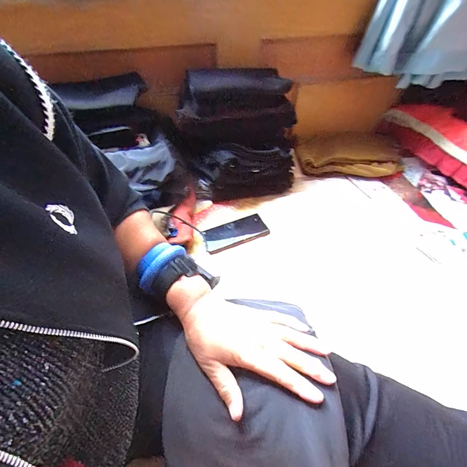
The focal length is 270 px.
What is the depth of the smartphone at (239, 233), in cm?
65.0
